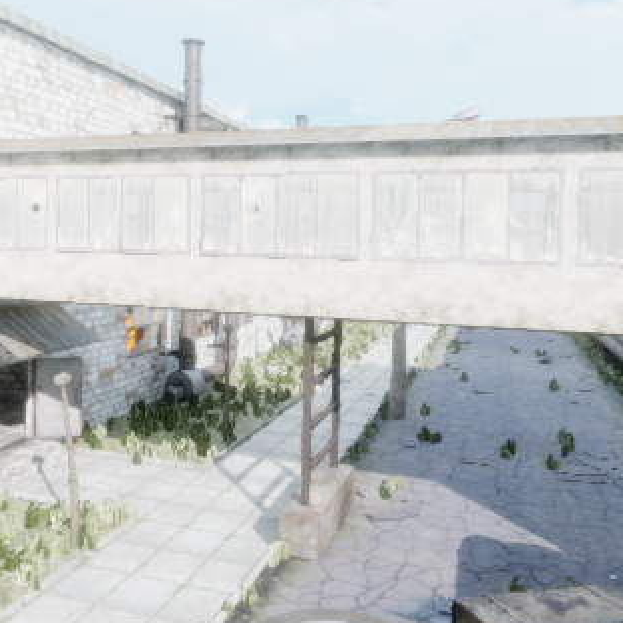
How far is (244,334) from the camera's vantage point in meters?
31.4

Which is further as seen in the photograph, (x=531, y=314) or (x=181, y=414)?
(x=181, y=414)

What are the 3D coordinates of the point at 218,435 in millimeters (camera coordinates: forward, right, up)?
(19601, -2860, -3636)

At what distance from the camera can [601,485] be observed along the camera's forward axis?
54.4 feet

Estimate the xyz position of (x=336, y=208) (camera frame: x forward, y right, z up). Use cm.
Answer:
(5010, 186, 829)

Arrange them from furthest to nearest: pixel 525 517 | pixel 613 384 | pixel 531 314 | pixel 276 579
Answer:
1. pixel 613 384
2. pixel 525 517
3. pixel 276 579
4. pixel 531 314

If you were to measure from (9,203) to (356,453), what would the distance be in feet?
45.6

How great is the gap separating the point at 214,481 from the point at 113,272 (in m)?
6.15

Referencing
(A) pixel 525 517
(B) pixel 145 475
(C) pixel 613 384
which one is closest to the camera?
(A) pixel 525 517

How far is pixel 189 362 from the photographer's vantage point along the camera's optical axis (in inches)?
917

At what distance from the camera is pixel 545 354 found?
36178 mm

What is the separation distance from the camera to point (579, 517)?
1457 cm

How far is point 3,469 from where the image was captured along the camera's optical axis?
1515 cm

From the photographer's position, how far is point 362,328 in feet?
142

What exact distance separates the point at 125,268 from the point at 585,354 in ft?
103

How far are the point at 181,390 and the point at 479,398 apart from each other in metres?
11.3

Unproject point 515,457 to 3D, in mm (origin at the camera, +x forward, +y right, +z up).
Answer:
(18518, 5608, -3956)

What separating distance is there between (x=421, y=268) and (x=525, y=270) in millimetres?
1628

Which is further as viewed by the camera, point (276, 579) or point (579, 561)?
point (579, 561)

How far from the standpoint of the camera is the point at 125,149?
39.6ft

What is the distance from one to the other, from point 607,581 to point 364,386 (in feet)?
50.6

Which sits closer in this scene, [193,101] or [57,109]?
[57,109]

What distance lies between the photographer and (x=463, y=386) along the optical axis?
2752 cm
